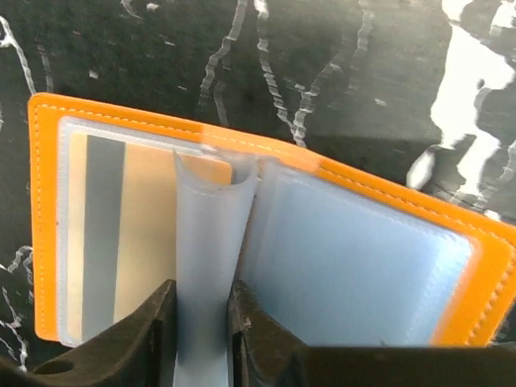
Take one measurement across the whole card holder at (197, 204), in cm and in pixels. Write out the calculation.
Actual span ≈ 17.5 cm
Edge pixels: (34, 239), (488, 342)
Span in pixels = √((488 − 34)² + (342 − 239)²) = 466 px
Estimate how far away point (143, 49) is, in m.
0.135
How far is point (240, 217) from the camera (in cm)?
13.0
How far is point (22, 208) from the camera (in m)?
0.169
